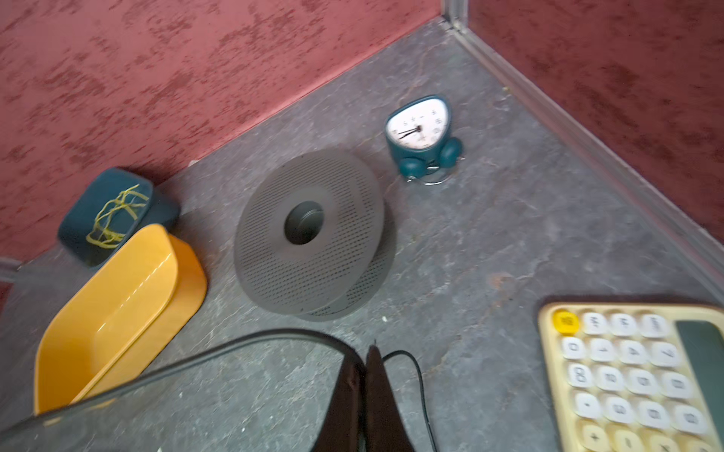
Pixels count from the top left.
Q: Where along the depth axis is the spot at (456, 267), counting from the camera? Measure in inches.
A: ~11.4 in.
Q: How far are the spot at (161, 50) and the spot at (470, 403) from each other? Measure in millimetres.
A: ~624 mm.
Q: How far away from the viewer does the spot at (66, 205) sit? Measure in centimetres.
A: ~58.1 cm.
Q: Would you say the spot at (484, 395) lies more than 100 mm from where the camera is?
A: Yes.
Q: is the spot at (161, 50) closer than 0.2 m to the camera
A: No.
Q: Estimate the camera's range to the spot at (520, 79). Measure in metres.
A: ~0.421 m.
